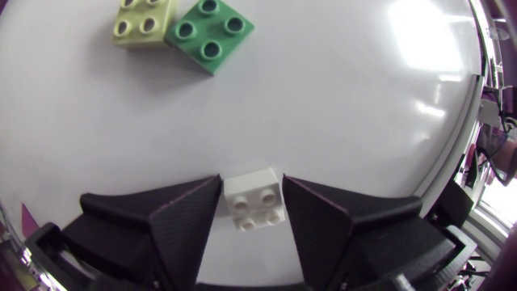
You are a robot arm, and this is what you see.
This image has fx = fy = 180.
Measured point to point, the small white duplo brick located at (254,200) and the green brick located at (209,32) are 3.6 inches apart.
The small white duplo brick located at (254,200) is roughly 1.3 inches across.
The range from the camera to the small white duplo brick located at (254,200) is 4.0 inches.
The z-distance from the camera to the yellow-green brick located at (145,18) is 2.6 inches.
